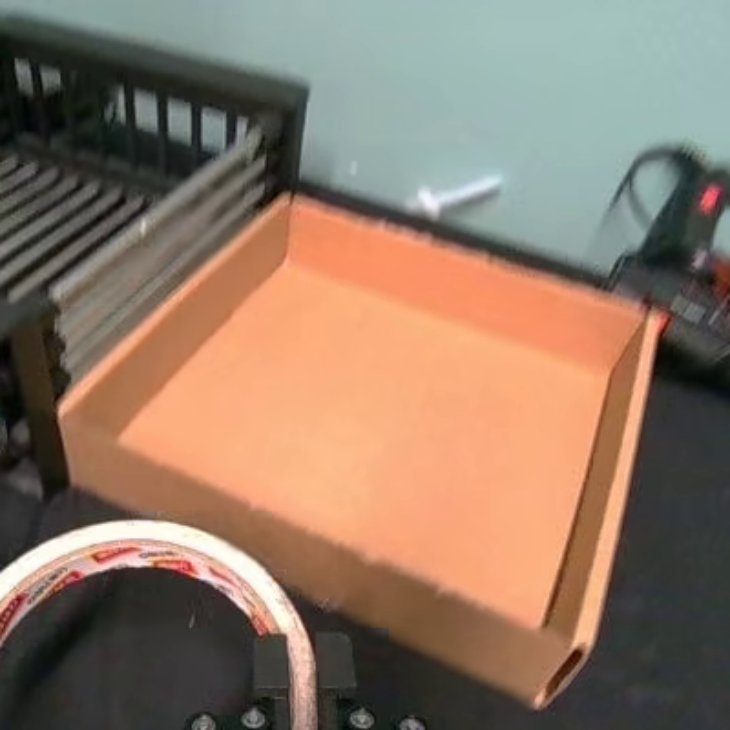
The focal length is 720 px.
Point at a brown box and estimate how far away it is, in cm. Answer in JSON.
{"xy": [391, 409], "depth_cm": 33.5}
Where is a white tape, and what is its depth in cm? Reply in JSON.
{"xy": [86, 552], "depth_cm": 19.4}
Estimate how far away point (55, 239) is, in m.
0.40
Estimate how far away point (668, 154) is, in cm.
39.4
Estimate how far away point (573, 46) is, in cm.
38.4
